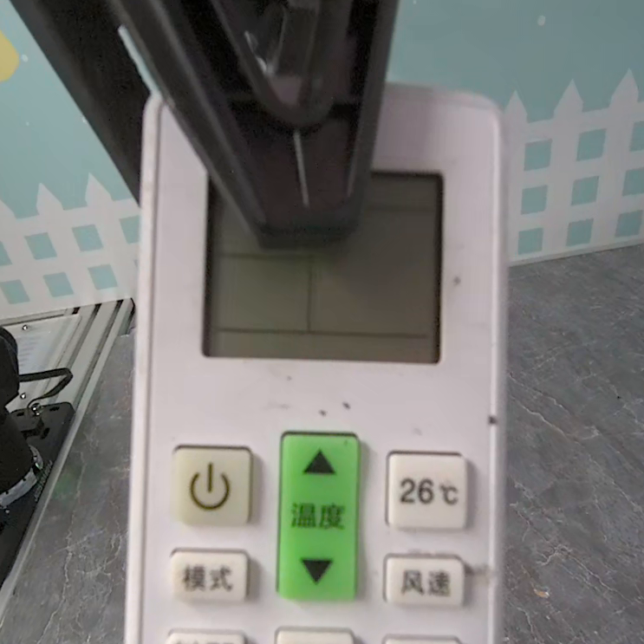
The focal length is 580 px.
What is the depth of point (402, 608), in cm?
8.3
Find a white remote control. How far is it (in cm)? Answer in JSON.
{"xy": [315, 536], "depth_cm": 8.4}
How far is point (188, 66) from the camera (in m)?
0.072
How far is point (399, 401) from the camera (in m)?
0.086
